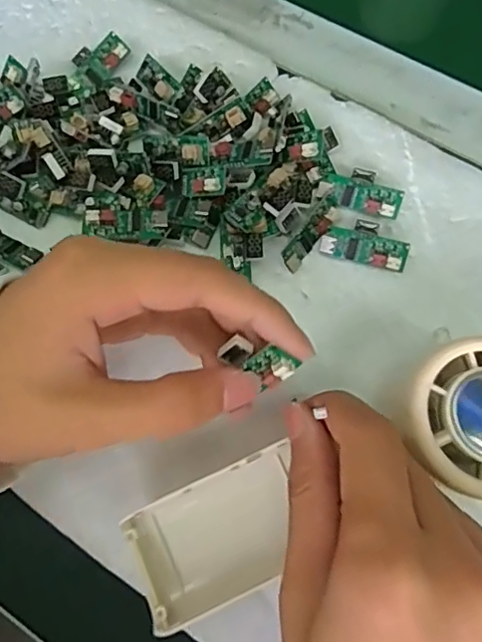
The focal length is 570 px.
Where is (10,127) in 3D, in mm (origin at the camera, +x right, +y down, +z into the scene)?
(-114, -96, 265)

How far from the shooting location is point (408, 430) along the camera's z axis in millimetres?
208

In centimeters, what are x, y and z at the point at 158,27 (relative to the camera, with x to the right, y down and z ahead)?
(-4.6, -16.3, 29.8)

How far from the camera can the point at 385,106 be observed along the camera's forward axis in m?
0.303

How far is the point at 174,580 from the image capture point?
0.220 metres

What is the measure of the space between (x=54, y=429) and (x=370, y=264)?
0.159 metres

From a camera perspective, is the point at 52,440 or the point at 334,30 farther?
the point at 334,30

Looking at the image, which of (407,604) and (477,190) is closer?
(407,604)

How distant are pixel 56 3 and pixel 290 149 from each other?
6.64 inches

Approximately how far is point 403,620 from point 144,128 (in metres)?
0.234

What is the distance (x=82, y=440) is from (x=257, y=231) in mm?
123

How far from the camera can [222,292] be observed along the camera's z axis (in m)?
0.192

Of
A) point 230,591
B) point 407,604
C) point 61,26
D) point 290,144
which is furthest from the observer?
point 61,26

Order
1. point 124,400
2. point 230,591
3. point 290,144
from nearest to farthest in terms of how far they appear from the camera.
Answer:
point 124,400 < point 230,591 < point 290,144

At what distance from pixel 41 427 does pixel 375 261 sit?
16.3 cm

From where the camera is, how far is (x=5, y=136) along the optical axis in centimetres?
26.5

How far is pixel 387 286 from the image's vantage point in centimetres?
27.1

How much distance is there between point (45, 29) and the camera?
0.985ft

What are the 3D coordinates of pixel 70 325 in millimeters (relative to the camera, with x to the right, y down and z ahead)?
(-57, 1, 186)

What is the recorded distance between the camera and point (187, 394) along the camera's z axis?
0.196 meters

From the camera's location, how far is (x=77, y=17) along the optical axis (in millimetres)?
299

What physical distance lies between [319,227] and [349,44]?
12.1cm

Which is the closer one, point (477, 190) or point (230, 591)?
point (230, 591)
